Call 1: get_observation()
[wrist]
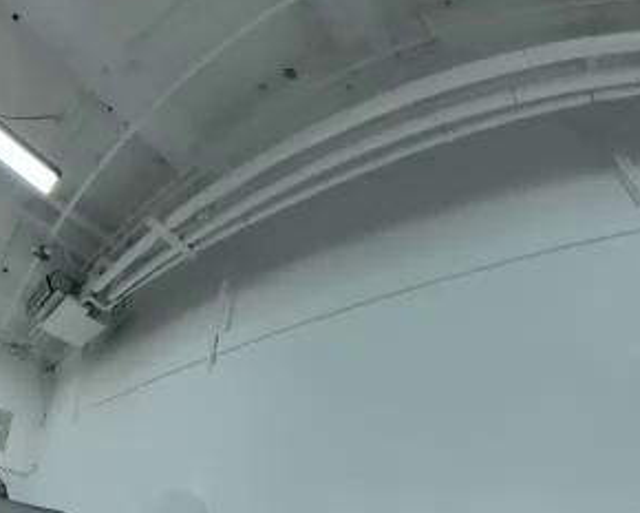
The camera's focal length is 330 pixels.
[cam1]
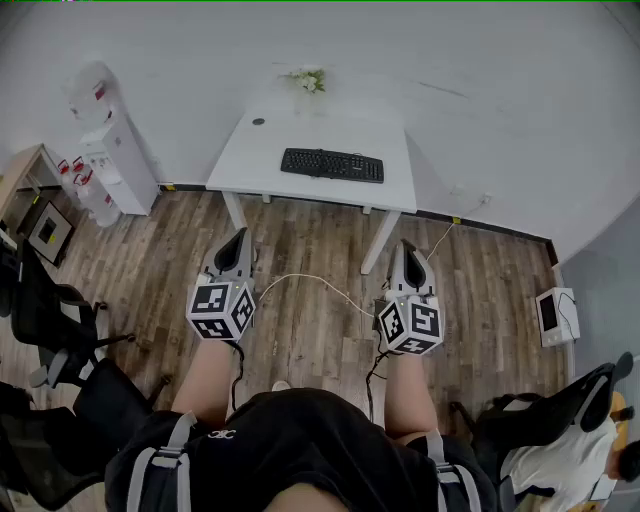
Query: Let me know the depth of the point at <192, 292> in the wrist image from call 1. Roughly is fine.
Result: 10 feet
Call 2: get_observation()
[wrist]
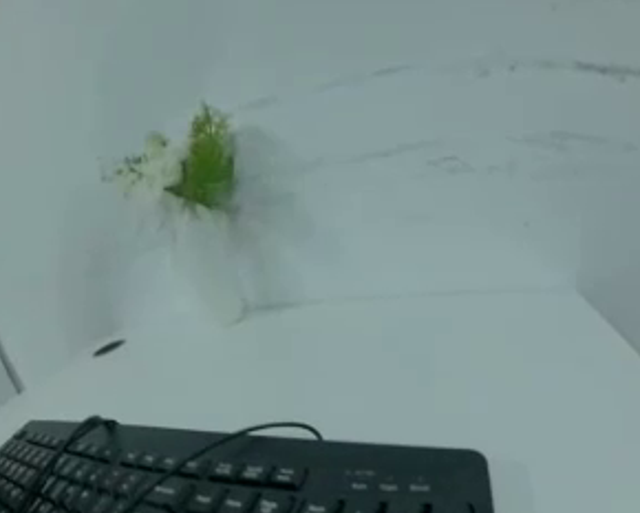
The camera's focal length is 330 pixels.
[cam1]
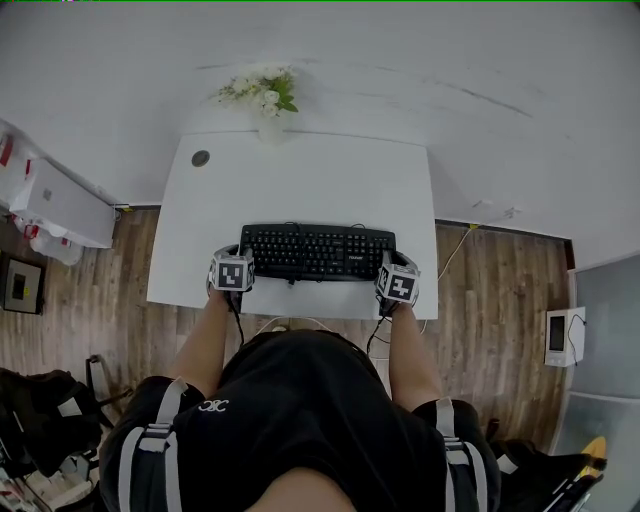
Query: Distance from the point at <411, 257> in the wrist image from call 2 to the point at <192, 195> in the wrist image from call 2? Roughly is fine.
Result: 1 foot
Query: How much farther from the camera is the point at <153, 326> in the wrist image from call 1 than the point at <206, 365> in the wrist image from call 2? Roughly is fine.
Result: 9 feet
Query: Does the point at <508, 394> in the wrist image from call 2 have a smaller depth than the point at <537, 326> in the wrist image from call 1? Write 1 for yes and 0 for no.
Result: 1
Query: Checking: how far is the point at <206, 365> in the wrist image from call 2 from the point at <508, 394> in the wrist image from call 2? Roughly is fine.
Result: 1 foot
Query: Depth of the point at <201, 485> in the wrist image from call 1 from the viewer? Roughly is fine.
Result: 5 feet
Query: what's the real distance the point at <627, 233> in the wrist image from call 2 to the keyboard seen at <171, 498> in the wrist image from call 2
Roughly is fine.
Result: 2 feet
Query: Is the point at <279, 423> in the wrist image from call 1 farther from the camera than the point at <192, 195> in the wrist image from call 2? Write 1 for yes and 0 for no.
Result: 1
